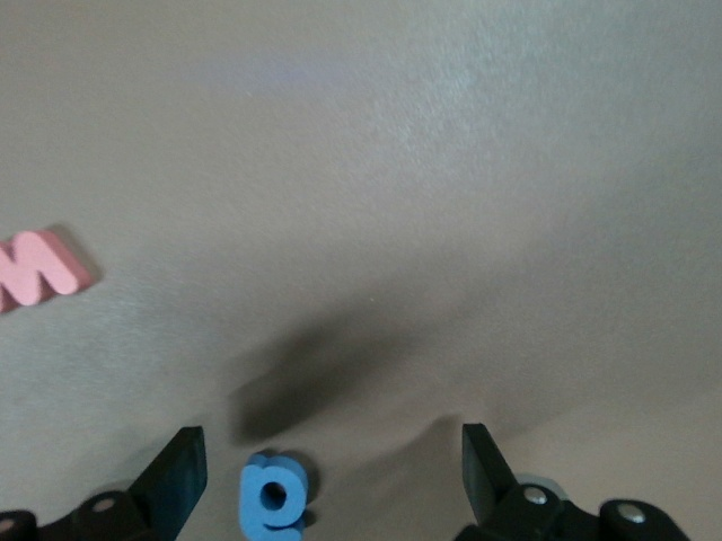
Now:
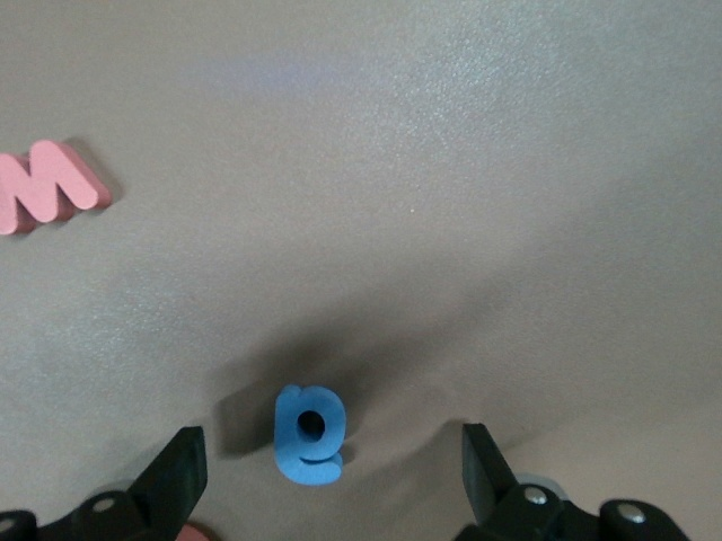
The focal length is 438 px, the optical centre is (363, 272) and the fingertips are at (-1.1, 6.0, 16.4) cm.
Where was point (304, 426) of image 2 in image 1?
[268, 494]
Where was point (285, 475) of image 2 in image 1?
[250, 539]
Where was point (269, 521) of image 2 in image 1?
out of view
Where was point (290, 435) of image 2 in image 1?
[253, 505]
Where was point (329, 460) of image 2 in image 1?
[291, 526]
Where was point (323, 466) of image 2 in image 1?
[285, 531]
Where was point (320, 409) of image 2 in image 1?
[283, 480]
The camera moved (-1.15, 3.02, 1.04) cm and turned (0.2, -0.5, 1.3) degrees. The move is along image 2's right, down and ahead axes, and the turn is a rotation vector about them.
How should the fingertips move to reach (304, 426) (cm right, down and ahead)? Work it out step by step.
Match in image 1: (268, 494)
Lens distortion: small
With the camera's turn undone = (268, 494) rotated by (-0.2, 0.5, -1.3) degrees = (277, 498)
Shift in y = 498 − 426 = 72 px
Pixels from centre = 498 − 272 = 226 px
Depth = (focal length × move down − pixels from centre × move ahead) / shift = (438 × 3.02 − 226 × 1.04) / 72 = (1322.76 − 235.04) / 72 = 1087.72 / 72 = 15.1 cm
Right of the camera = (x − centre x) × depth / focal length = (304 − 363) × 15.1 / 438 = -2.0 cm
Down from the camera = (y − centre y) × depth / focal length = (426 − 272) × 15.1 / 438 = 5.3 cm
Offset = (right, down, depth) − fingertips = (-2.0, 5.3, 15.1) − (-1.1, 6.0, 16.4) = (-0.9, -0.7, -1.3) cm
Between the fingers? yes
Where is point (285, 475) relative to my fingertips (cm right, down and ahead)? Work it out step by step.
Match in image 1: (250, 539)
Lens distortion: small
With the camera's turn undone = (250, 539) rotated by (-0.2, 0.5, -1.3) degrees = (260, 543)
Shift in y = 543 − 475 = 68 px
Pixels from centre = 543 − 272 = 271 px
Depth = (focal length × move down − pixels from centre × move ahead) / shift = (438 × 3.02 − 271 × 1.04) / 68 = (1322.76 − 281.84) / 68 = 1040.92 / 68 = 15.3 cm
Right of the camera = (x − centre x) × depth / focal length = (285 − 363) × 15.3 / 438 = -2.7 cm
Down from the camera = (y − centre y) × depth / focal length = (475 − 272) × 15.3 / 438 = 7.1 cm
Offset = (right, down, depth) − fingertips = (-2.7, 7.1, 15.3) − (-1.1, 6.0, 16.4) = (-1.6, 1.1, -1.1) cm
Between the fingers? maybe
